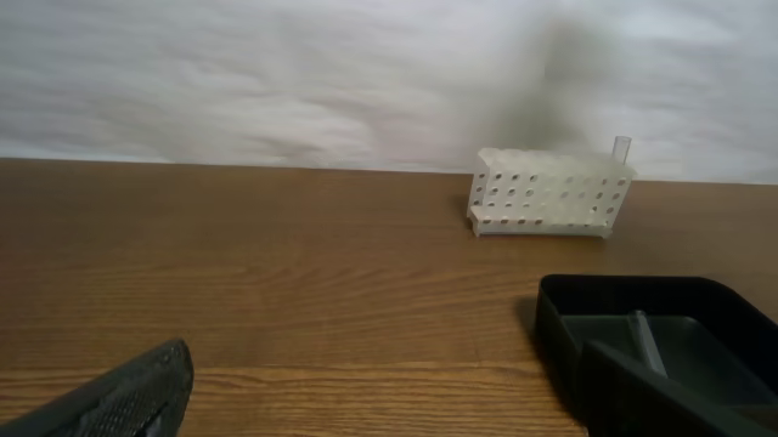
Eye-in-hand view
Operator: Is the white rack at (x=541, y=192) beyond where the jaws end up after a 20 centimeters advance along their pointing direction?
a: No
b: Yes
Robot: b
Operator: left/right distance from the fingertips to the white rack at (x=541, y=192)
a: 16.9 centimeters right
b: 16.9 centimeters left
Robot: a
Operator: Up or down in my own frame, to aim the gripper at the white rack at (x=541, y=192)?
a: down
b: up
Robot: a
